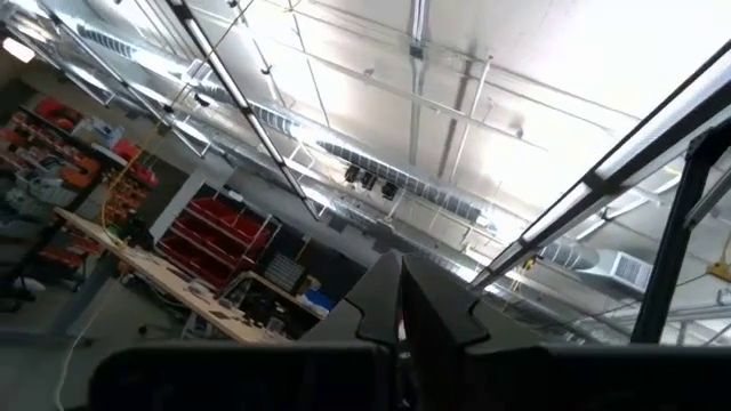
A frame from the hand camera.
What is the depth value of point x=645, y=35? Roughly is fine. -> 1.8 m.
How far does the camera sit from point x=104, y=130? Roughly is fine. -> 2.9 m.
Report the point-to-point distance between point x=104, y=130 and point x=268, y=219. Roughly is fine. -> 2.2 m.
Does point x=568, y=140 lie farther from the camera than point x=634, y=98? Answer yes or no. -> Yes.
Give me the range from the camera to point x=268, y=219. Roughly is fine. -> 4.8 m.
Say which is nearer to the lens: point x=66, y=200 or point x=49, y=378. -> Point x=49, y=378.
